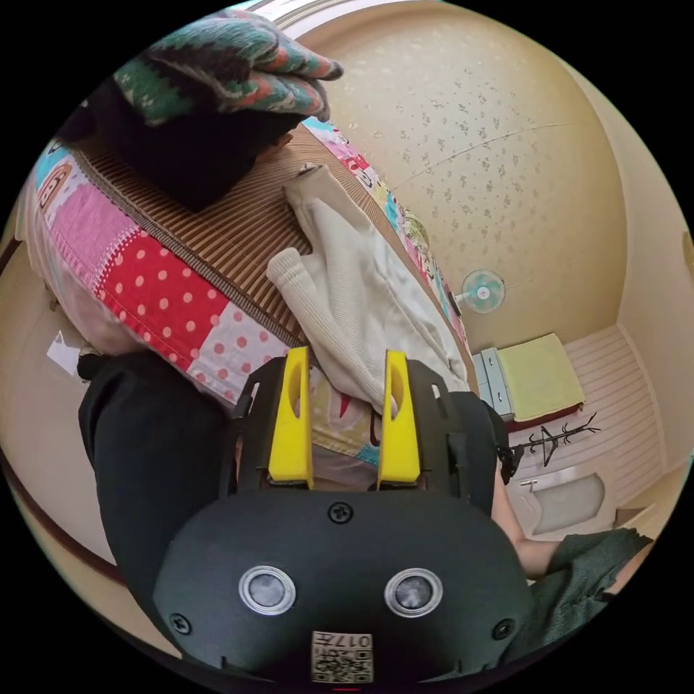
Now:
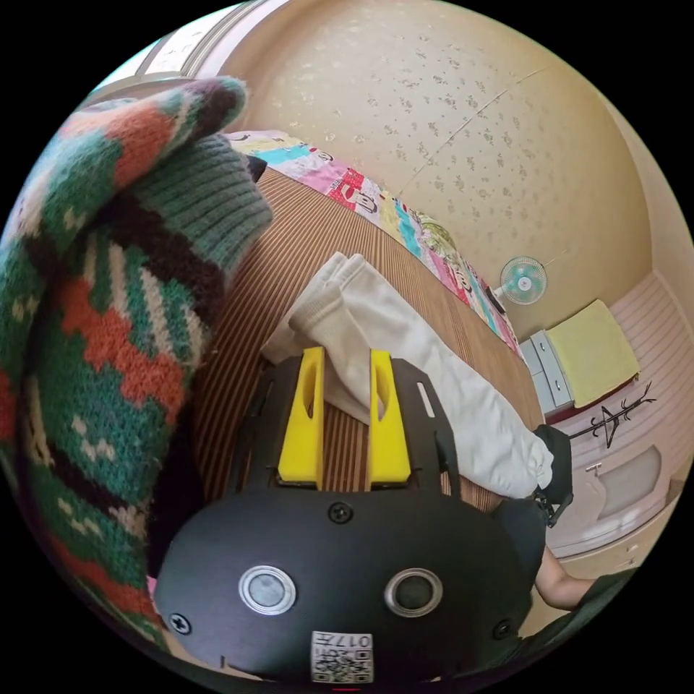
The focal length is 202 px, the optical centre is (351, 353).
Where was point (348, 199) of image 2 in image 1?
[352, 170]
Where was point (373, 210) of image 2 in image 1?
[368, 185]
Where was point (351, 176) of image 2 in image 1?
[359, 160]
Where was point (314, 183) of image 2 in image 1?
[330, 149]
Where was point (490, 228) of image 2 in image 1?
[464, 240]
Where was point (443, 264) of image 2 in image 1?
[414, 250]
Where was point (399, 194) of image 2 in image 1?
[393, 188]
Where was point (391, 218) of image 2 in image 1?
[381, 197]
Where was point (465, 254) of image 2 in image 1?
[436, 256]
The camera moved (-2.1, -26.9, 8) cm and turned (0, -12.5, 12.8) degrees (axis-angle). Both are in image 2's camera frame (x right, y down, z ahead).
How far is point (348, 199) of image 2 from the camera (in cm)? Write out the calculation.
In image 1: (352, 170)
Lens distortion: too large to triangulate
Estimated depth ~ 62.9 cm
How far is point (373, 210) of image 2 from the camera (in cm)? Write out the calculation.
In image 1: (368, 185)
Lens distortion: too large to triangulate
Estimated depth ~ 71.1 cm
